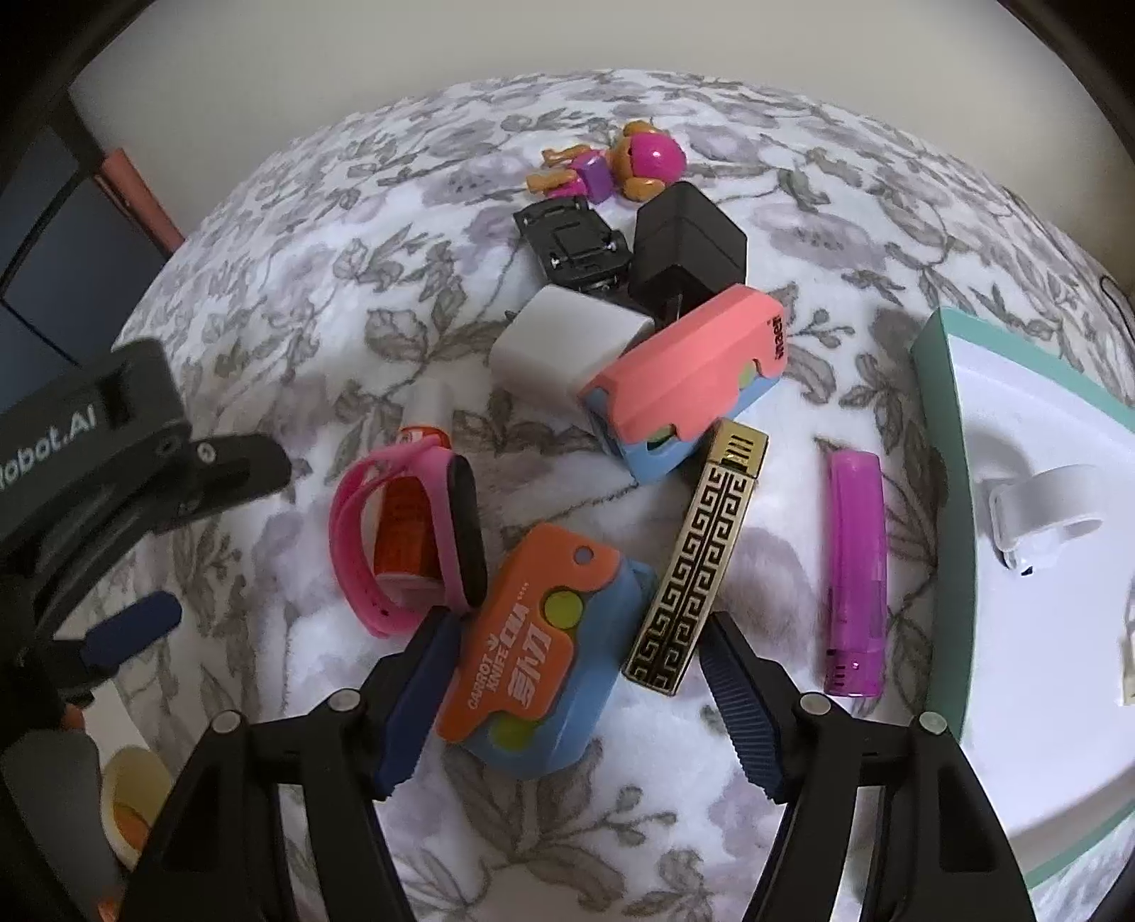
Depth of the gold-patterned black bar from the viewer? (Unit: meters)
approximately 0.10m
